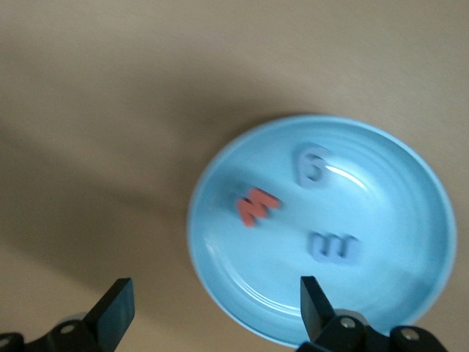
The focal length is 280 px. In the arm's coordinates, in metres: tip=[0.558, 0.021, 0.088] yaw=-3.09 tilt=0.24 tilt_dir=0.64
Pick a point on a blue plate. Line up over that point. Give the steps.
Blue plate: at (417, 213)
Going straight down, the gripper lands at: (241, 224)
Gap right in the image ≈ 0.135 m
Gap up in the image ≈ 0.018 m
Image right, in the arm's axes = (cos(yaw), sin(yaw)) = (cos(-3.09), sin(-3.09)) = (-0.999, -0.052)
Image up, in the arm's axes = (-sin(yaw), cos(yaw)) = (0.052, -0.999)
Move = gap right * image right + gap up * image up = 0.135 * (-0.999, -0.052) + 0.018 * (0.052, -0.999) = (-0.134, -0.025) m
New position = tip + move = (0.558, 0.021) + (-0.134, -0.025) = (0.424, -0.004) m
Length of the move = sqrt((-0.134)^2 + (-0.025)^2) = 0.136 m
Lined up already (within 0.02 m)? 0.136 >= 0.02, so no
